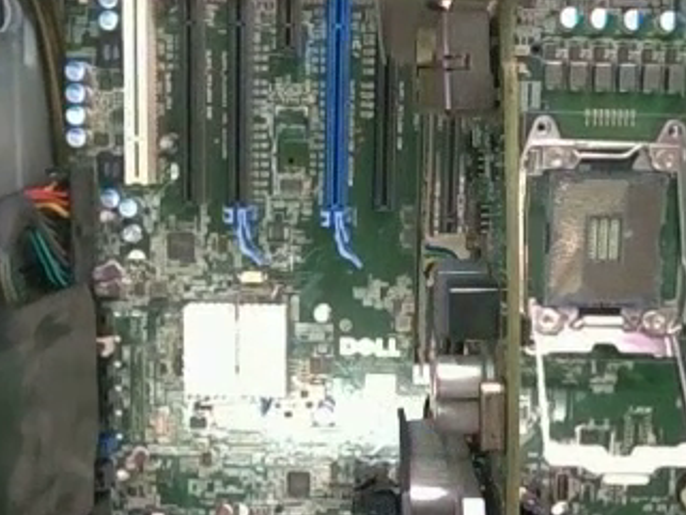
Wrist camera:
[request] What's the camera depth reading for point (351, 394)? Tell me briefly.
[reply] In this image, the depth of point (351, 394) is roughly 371 millimeters.
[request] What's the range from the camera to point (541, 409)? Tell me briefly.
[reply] The camera sees point (541, 409) at a depth of 345 millimeters.
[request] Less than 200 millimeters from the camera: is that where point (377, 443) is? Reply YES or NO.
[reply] NO.
